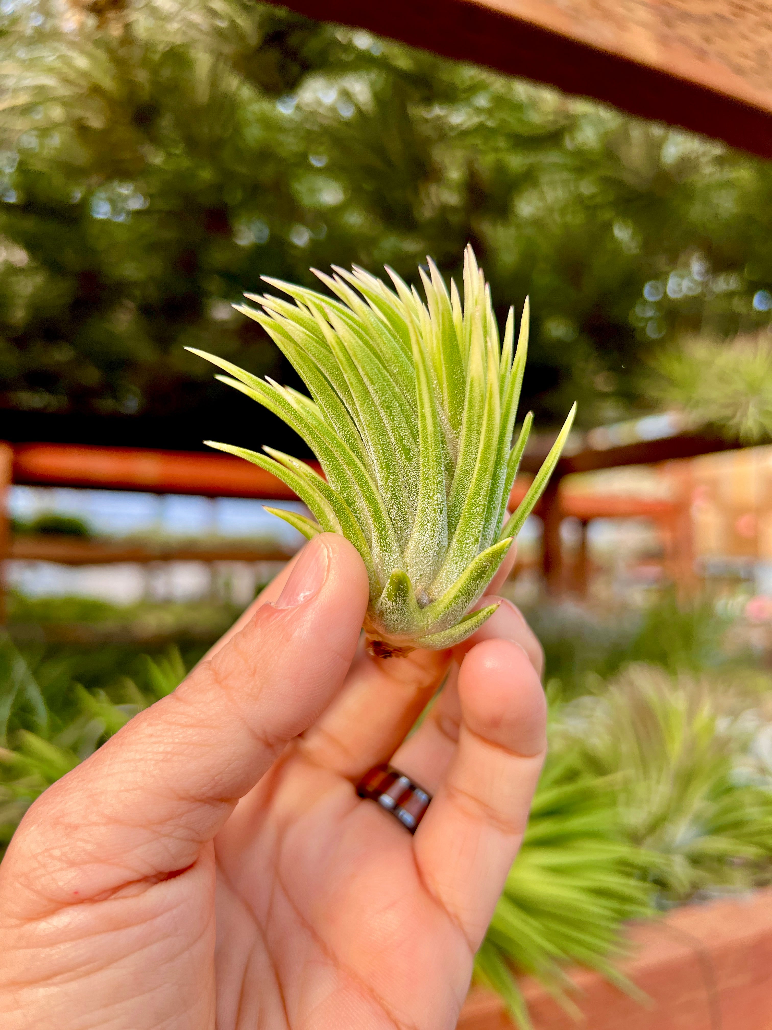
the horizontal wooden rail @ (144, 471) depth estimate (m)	1.858
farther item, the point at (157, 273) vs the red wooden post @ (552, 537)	red wooden post @ (552, 537)
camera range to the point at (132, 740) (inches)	17.0
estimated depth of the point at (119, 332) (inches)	44.1
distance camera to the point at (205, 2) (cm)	68.2
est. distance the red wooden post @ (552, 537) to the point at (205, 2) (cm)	174.5
